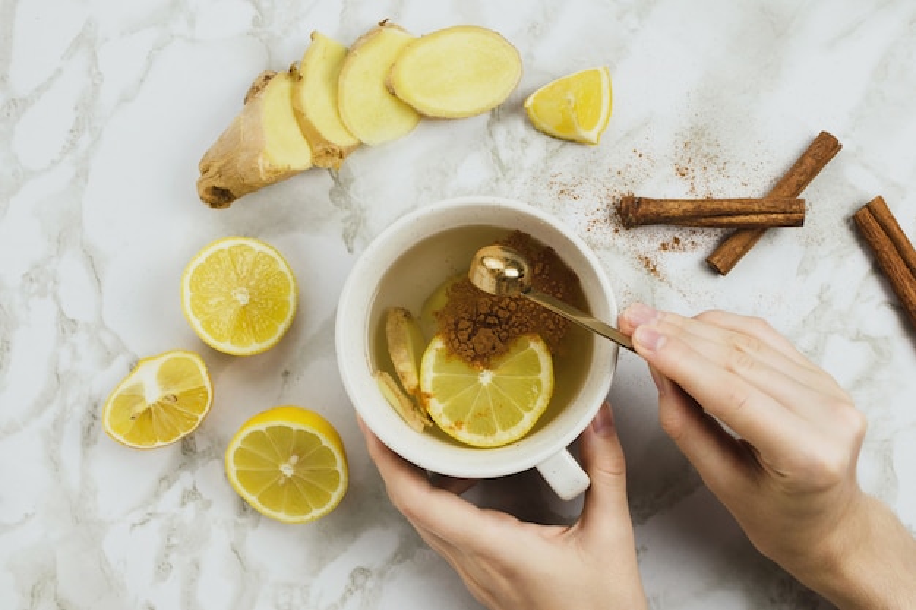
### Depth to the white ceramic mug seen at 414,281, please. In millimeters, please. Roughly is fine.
525 millimeters

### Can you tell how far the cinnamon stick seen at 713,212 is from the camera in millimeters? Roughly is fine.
550 millimeters

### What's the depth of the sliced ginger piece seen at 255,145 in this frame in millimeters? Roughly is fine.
539 millimeters

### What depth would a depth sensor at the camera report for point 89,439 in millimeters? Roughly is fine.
567 millimeters

